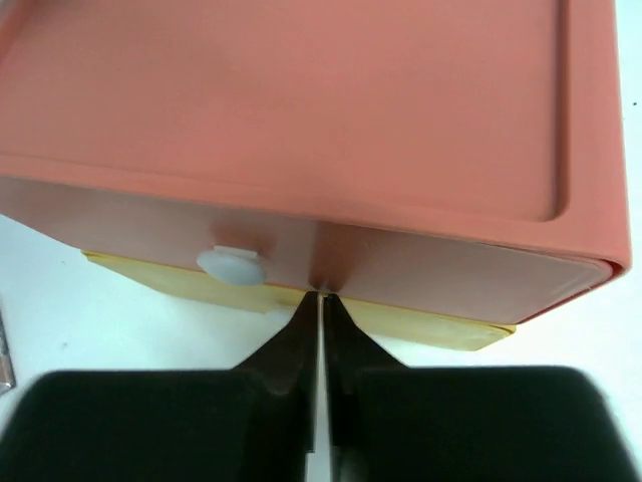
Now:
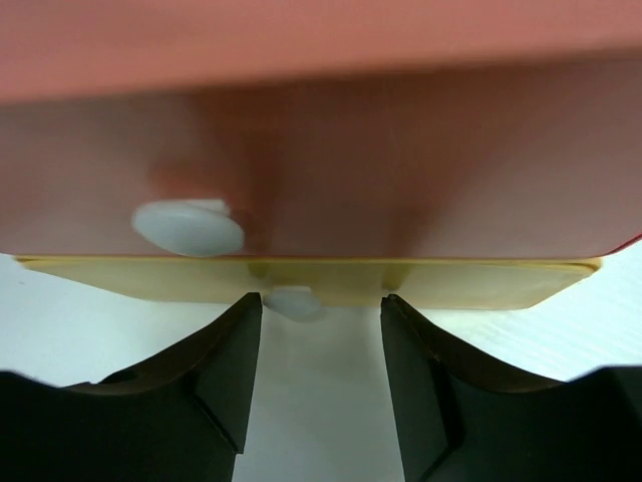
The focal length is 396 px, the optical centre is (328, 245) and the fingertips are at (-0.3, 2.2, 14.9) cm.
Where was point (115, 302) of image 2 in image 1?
[140, 292]
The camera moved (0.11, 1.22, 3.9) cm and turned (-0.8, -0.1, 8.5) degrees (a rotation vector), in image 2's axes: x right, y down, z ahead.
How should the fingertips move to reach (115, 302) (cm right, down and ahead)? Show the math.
Match in image 1: (140, 292)
Lens distortion: small
Corrected for the turn = (140, 292) rotated by (0.8, 0.1, -8.5) degrees = (150, 314)
Shift in x = 150 − 115 = 35 px
Pixels from centre = 150 − 328 = -178 px
Depth = (focal length × move right − pixels from centre × move ahead) / shift = (396 × 0.11 − (-178) × 3.9) / 35 = (43.56 − (-694.2)) / 35 = 737.76 / 35 = 21.1 cm
Right of the camera = (x − centre x) × depth / focal length = (115 − 328) × 21.1 / 396 = -11.3 cm
Down from the camera = (y − centre y) × depth / focal length = (302 − 245) × 21.1 / 396 = 3.0 cm
Offset = (right, down, depth) − fingertips = (-11.3, 3.0, 21.1) − (-0.3, 2.2, 14.9) = (-11.0, 0.8, 6.2) cm
Between the fingers? no
